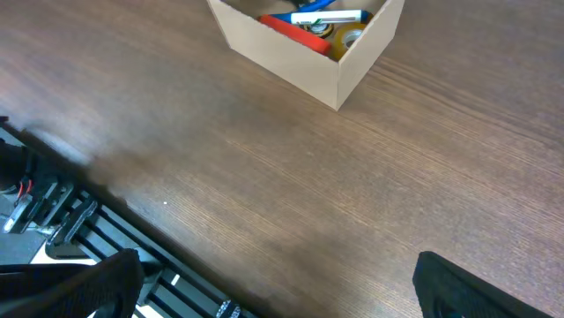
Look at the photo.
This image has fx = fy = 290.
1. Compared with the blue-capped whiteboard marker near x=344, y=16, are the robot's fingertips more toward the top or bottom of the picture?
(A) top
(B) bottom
B
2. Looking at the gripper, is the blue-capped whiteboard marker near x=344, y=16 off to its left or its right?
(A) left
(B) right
B
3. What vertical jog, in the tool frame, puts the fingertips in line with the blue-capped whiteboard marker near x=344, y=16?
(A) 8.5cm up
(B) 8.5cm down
A
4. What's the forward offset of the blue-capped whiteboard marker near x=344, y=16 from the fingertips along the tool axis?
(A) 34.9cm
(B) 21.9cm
A
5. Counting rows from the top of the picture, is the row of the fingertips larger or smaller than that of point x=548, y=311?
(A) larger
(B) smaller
B
